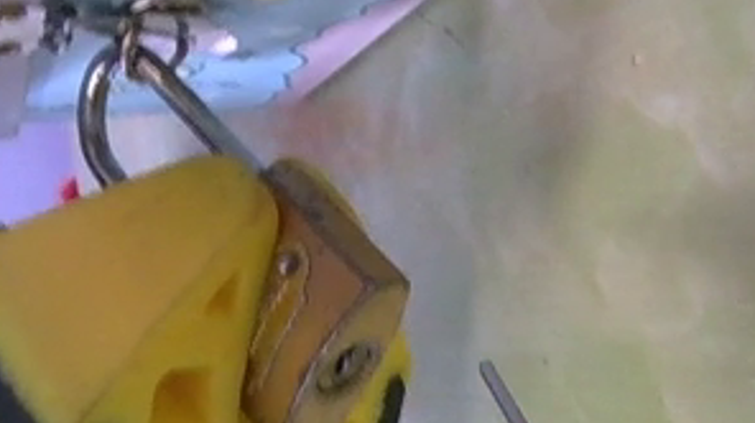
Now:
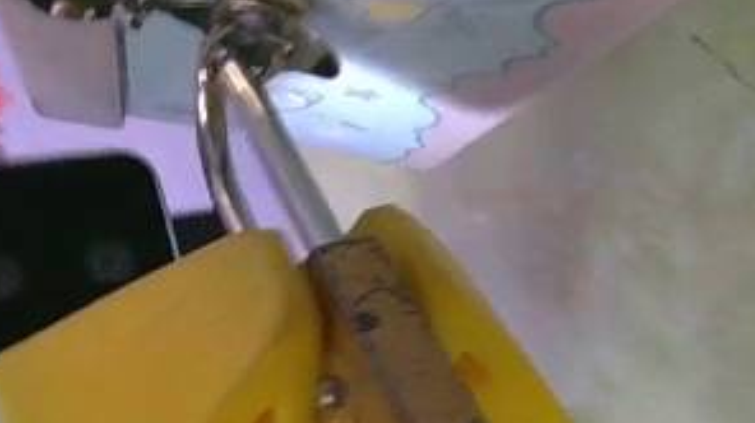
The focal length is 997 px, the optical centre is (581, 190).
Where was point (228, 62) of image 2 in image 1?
moved
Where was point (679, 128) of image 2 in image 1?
[369, 77]
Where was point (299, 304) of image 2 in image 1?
moved
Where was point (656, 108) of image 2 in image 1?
[352, 64]
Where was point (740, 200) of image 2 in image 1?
[416, 132]
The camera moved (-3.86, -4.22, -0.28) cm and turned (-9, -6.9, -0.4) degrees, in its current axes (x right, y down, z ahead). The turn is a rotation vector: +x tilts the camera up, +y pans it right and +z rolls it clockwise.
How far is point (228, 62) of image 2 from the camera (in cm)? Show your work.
In image 1: it moved, so can't triangulate
Depth by eye ≈ 13.1 cm
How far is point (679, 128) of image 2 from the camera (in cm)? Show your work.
In image 1: (369, 77)
Lens distortion: small
Without the rotation = (369, 77) rotated by (9, 6.9, 0.4) degrees = (489, -84)
Disparity in y = -84 − 128 = -212 px
Pixels from centre = -84 − 190 = -274 px
Depth = (focal length × move down − pixels from centre × move ahead) / disparity = (997 × (-4.22) − (-274) × (-0.28)) / (-212) = (-4207.34 − 76.72) / (-212) = -4284.06 / (-212) = 20.2 cm
